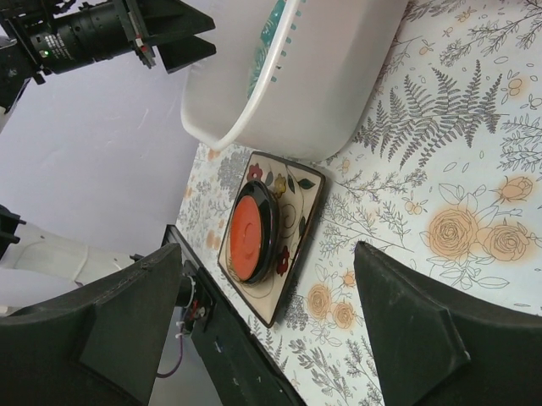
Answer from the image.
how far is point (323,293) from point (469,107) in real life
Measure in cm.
23.7 cm
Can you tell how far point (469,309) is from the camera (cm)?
7.4 cm
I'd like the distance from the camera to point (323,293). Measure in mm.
382 mm
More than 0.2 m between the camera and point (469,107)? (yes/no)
yes
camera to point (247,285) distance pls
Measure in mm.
469 mm
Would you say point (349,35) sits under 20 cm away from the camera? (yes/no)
no
